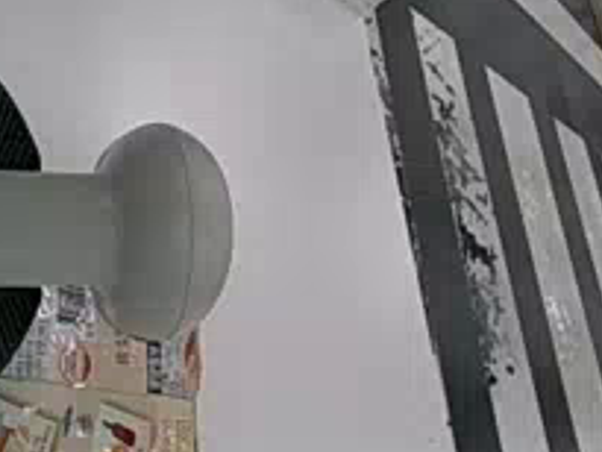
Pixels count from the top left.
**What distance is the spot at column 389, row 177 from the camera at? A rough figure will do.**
63cm

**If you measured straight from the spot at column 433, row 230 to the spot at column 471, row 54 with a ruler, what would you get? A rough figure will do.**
132cm

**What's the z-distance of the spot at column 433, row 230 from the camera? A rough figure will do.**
239cm

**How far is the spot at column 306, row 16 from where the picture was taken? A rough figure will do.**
61cm

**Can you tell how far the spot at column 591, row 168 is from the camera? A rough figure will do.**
446cm

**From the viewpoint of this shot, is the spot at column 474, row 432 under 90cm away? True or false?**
false

